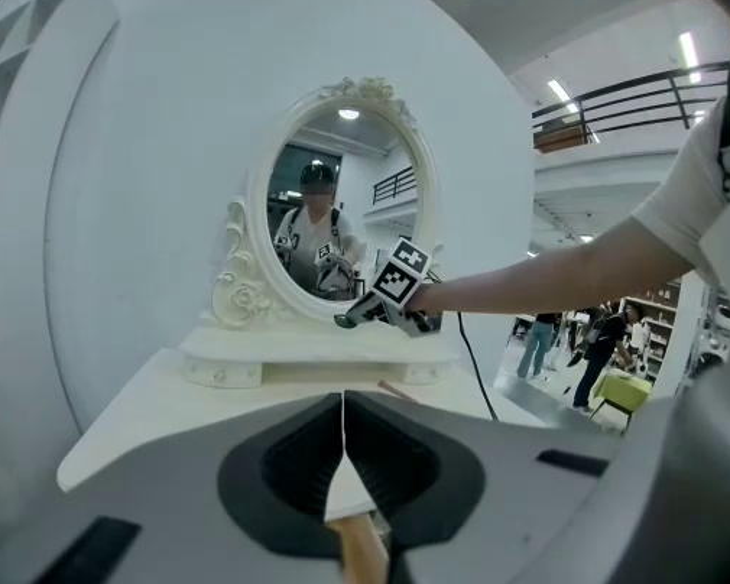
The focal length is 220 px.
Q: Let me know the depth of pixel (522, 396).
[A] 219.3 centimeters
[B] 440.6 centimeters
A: A
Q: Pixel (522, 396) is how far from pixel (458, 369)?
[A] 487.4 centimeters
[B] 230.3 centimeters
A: B
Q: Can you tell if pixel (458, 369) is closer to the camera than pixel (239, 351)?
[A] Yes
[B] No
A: B
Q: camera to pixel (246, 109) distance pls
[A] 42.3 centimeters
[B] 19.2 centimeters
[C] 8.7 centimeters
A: A
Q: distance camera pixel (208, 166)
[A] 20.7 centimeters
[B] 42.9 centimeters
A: B
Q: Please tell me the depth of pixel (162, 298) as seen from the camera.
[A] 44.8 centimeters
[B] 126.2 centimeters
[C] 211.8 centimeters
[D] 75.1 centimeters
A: A
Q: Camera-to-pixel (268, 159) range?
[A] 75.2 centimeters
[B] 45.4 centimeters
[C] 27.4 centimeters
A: B
